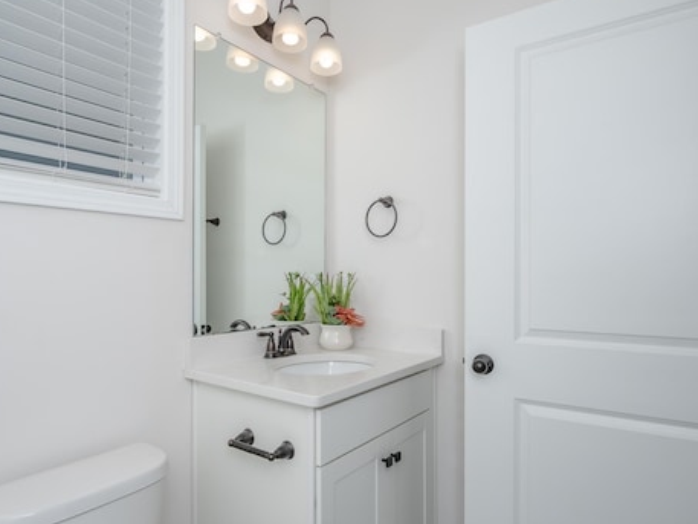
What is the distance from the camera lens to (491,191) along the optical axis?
4.65 feet

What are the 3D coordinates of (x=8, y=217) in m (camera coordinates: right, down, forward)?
(-0.83, -0.11, 1.07)

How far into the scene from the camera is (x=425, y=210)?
1846 millimetres

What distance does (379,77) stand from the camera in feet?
6.56

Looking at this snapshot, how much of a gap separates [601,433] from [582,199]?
2.14ft

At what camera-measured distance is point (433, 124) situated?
6.04 ft

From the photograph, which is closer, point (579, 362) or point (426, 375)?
point (579, 362)

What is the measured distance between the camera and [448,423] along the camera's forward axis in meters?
1.76

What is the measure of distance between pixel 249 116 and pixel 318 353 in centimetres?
99

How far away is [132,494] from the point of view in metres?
1.05

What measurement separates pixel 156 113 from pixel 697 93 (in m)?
1.51

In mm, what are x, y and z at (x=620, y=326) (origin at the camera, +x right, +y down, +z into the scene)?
(734, 176, 1244)

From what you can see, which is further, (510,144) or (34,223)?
(510,144)

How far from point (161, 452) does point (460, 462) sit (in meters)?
1.12

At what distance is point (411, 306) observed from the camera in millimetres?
1867

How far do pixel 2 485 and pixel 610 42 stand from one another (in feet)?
6.30

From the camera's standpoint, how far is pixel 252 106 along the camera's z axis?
70.1 inches

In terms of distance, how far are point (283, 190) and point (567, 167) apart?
42.5 inches

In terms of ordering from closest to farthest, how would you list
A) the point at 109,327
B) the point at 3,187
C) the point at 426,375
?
the point at 3,187
the point at 109,327
the point at 426,375

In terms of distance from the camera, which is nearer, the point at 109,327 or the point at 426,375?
the point at 109,327

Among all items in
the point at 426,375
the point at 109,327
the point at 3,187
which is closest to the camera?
the point at 3,187

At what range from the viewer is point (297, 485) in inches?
46.9

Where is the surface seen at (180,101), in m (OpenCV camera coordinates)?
(-0.55, -0.52, 1.47)
